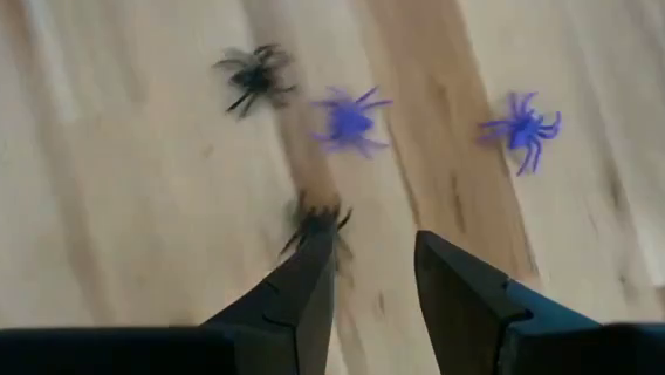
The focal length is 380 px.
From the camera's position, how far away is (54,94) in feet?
0.543

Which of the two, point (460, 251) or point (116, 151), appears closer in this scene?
point (460, 251)

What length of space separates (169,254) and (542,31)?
186 millimetres

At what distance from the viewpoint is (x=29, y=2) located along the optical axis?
0.544 feet

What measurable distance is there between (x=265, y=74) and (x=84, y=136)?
0.270ft

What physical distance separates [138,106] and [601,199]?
20.2 cm

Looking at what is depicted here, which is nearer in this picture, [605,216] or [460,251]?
[460,251]

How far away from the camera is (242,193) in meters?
0.163

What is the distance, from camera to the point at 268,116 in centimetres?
16.2

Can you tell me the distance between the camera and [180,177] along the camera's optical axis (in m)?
0.164

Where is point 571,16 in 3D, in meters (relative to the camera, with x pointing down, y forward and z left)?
(-0.073, 0.157, -0.102)

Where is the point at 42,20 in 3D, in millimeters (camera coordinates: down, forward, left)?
(-72, 166, 125)

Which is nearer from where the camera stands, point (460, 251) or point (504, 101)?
point (460, 251)

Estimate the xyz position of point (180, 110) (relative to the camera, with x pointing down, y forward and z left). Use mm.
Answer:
(-33, 164, 65)

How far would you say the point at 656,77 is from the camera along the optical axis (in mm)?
156

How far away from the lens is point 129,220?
0.165 meters

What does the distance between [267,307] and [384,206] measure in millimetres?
103

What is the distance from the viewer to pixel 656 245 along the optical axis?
156 millimetres

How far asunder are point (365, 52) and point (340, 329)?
11.8cm

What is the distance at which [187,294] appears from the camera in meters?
0.164

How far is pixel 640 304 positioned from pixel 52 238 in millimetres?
253
